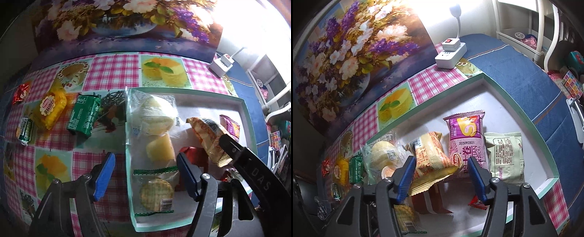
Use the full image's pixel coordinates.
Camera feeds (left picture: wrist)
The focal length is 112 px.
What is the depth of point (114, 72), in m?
0.228
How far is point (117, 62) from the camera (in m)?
0.240
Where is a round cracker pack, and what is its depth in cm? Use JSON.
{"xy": [156, 193], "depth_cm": 13.5}
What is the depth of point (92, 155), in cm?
16.8
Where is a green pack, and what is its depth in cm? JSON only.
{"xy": [83, 114], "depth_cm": 16.5}
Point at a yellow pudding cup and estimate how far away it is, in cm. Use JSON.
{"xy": [160, 148], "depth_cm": 14.7}
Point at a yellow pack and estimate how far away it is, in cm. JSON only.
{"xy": [50, 109], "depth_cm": 15.3}
